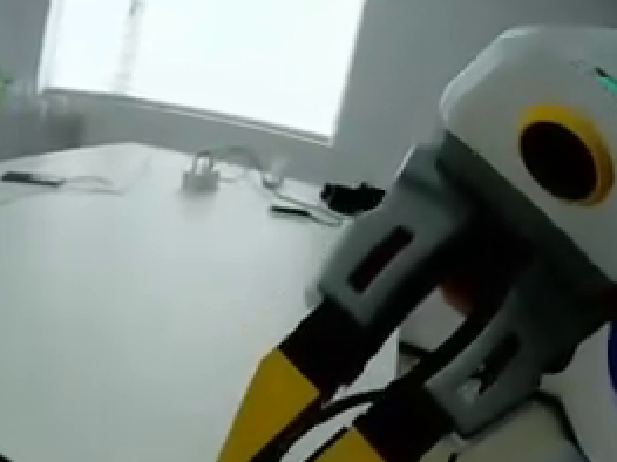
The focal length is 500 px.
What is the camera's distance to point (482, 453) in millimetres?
1895

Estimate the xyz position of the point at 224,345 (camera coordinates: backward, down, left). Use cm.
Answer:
(-58.6, 13.9, 10.2)

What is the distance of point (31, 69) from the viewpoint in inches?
102.71

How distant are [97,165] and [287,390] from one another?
1.563 meters

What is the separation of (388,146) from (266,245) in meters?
1.367

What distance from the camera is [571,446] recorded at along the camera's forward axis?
0.275 m

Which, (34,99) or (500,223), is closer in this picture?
(500,223)

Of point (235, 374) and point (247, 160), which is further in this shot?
point (247, 160)

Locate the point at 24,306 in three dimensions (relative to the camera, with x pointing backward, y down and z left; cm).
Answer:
(-54.7, 8.2, 35.5)

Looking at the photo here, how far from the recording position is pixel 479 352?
0.143 meters

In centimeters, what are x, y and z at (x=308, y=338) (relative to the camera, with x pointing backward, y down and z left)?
(-14.9, 3.3, 0.0)

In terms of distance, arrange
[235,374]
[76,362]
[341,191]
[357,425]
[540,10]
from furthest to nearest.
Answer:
[540,10]
[341,191]
[235,374]
[76,362]
[357,425]

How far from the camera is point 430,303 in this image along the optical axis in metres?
2.422

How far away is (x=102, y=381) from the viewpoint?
0.448m

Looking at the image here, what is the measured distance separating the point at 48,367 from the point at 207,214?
76.7cm

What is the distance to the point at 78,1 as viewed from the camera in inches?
98.26

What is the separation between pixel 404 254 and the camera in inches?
6.19

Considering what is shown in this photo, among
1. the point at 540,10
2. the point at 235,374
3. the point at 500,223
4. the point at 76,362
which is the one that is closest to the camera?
the point at 500,223

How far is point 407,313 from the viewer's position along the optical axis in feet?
0.533

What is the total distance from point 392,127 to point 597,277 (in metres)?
2.192

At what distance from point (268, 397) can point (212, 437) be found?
314 mm

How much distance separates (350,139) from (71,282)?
71.19 inches

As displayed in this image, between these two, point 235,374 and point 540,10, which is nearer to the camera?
point 235,374
